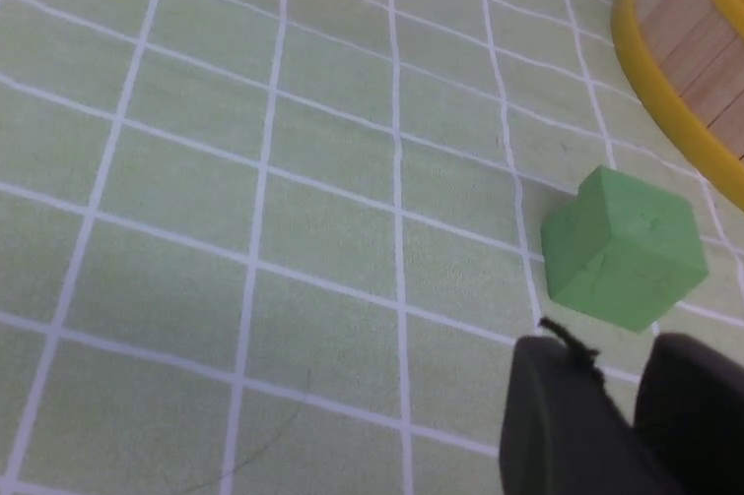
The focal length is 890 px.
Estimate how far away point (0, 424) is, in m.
0.197
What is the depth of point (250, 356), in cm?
23.5
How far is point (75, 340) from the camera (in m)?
0.218
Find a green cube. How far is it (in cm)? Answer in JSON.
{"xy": [624, 253], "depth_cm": 27.8}
